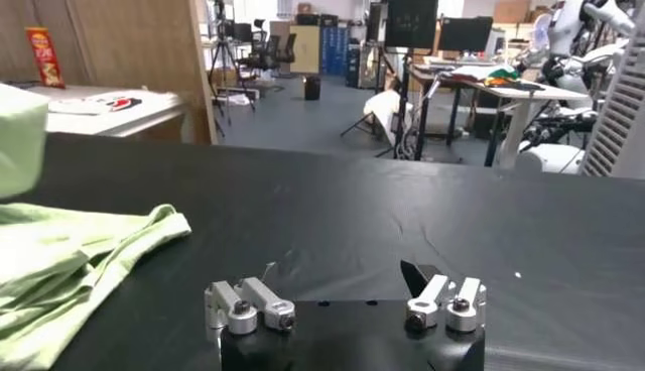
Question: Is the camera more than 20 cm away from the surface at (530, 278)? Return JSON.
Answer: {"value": true}

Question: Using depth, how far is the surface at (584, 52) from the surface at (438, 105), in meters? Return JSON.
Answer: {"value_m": 1.518}

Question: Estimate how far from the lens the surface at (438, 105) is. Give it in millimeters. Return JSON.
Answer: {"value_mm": 3663}

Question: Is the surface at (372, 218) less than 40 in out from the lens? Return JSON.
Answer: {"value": true}

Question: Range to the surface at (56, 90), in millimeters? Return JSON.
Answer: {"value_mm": 1201}

